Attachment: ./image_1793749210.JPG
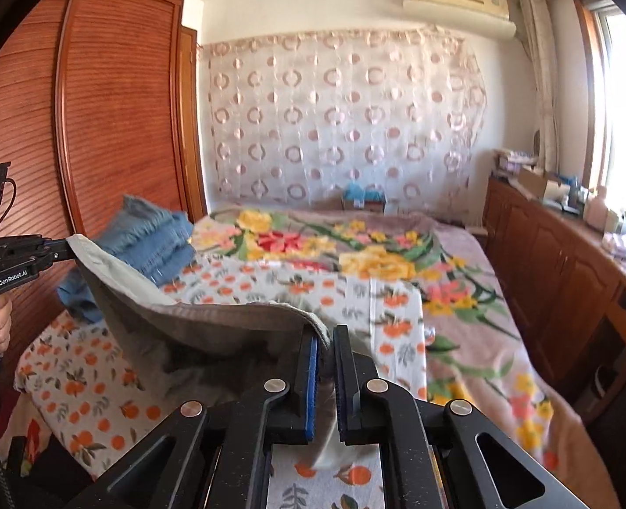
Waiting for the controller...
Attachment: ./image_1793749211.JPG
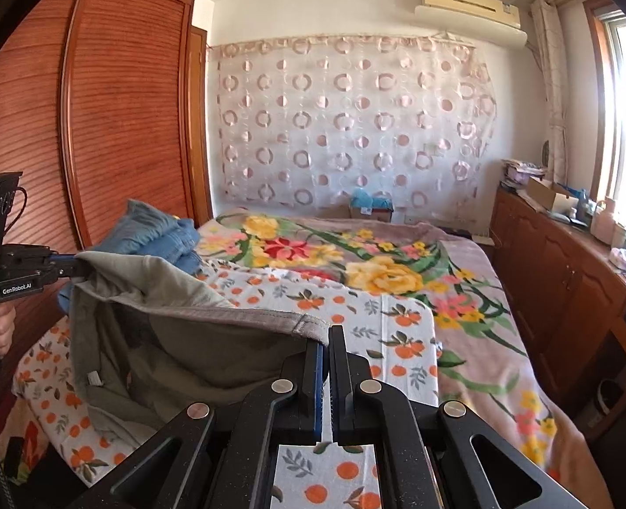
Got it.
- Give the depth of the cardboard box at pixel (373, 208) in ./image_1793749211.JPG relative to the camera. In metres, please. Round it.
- The depth is 1.9 m.
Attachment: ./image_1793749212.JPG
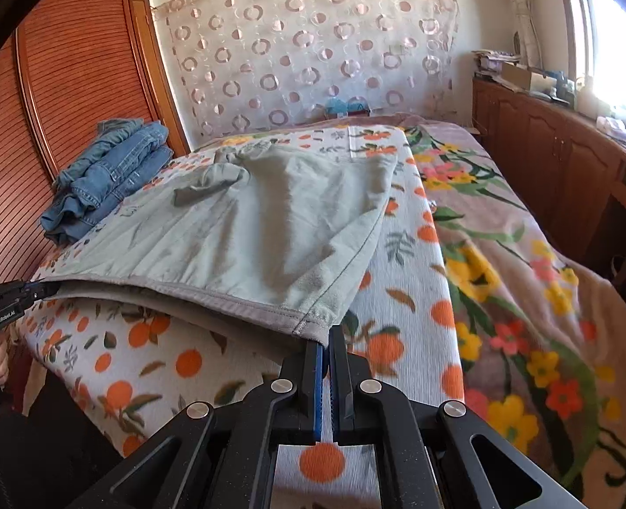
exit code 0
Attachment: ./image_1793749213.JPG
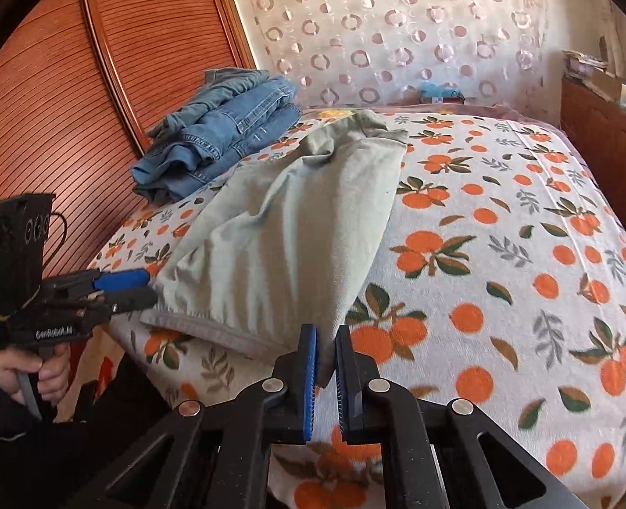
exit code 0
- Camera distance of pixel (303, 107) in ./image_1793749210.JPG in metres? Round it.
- Pixel (303, 107) in ./image_1793749210.JPG sits about 1.9 m away.
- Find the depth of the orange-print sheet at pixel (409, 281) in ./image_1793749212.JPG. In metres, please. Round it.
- The orange-print sheet at pixel (409, 281) in ./image_1793749212.JPG sits about 0.2 m away.
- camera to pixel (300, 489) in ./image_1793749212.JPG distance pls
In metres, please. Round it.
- It's roughly 0.1 m from the lens.
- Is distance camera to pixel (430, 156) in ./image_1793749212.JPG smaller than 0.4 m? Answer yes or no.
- No.
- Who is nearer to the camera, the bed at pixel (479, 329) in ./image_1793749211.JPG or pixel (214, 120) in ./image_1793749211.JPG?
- The bed at pixel (479, 329) in ./image_1793749211.JPG is nearer the lens.
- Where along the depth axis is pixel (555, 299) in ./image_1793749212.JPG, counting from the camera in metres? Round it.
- 0.3 m, roughly.
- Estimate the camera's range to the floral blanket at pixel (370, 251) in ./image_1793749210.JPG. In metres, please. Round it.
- Depth: 1.1 m.
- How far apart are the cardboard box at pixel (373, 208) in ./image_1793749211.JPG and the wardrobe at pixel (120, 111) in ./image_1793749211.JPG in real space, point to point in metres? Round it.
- Best guess: 1.7 m.
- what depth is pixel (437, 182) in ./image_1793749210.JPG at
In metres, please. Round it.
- It's 1.9 m away.
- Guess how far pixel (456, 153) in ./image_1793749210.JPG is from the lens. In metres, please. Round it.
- Depth: 1.7 m.
